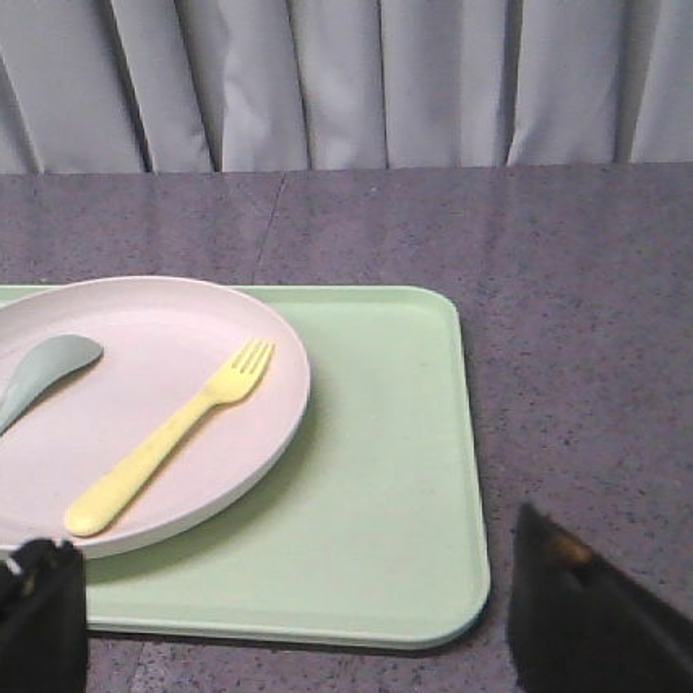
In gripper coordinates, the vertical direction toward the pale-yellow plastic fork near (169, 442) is down.
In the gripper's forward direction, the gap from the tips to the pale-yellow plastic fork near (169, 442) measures 0.27 m.
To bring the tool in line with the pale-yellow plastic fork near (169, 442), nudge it left.
